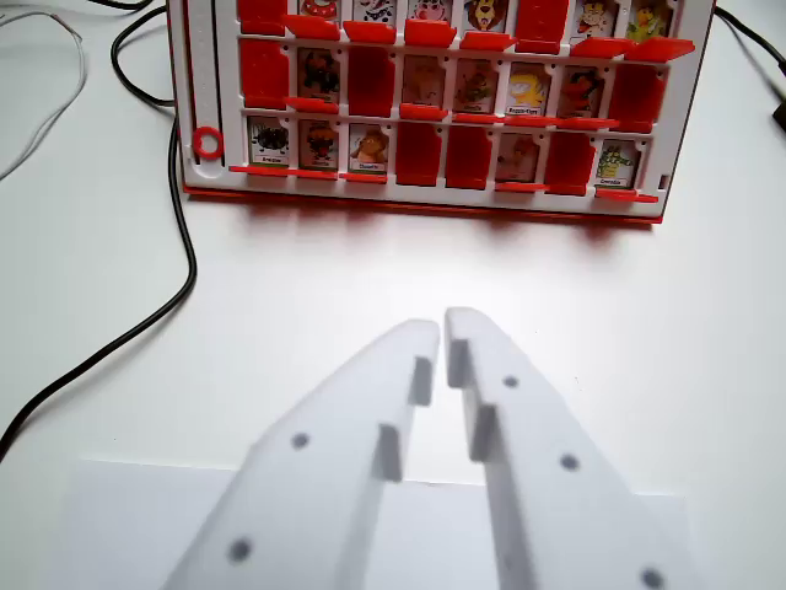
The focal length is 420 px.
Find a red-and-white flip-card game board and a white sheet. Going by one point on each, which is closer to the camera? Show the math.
Red-and-white flip-card game board: at (424, 196), depth ≈ 27.5 cm
White sheet: at (123, 516), depth ≈ 19.5 cm
Comparison: 19.5 < 27.5
Closer to the camera: white sheet
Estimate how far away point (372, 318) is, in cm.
24.7
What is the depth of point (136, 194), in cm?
28.1
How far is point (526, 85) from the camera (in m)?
0.26
